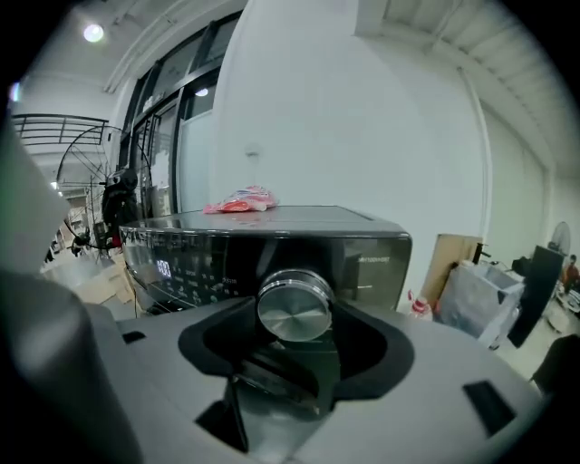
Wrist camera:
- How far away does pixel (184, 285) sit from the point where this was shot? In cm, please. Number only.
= 12.4
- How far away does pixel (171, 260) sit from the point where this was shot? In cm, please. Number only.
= 12.3
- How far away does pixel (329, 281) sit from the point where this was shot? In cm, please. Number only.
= 10.8
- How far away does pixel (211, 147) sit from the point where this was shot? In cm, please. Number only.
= 86.5
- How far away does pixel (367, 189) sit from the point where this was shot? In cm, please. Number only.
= 75.2
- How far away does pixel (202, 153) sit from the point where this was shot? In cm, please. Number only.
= 126.0
